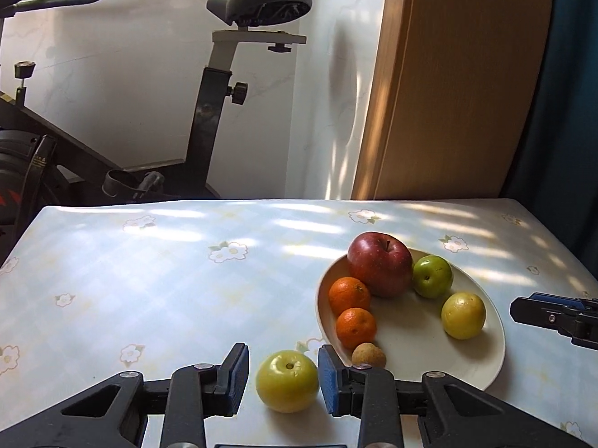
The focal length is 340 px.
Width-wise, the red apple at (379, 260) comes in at 69 mm.
